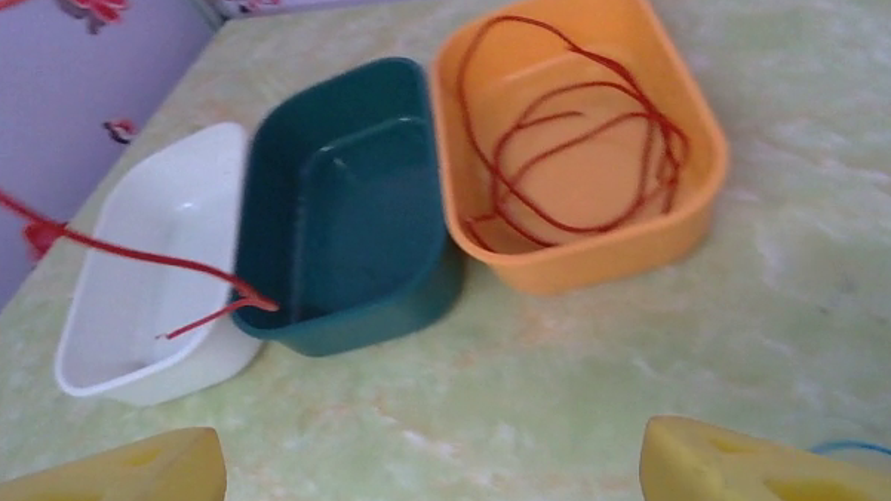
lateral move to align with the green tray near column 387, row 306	left by 2 cm
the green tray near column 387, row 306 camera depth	35 cm
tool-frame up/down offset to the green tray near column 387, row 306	down by 12 cm
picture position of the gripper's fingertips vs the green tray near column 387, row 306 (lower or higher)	lower
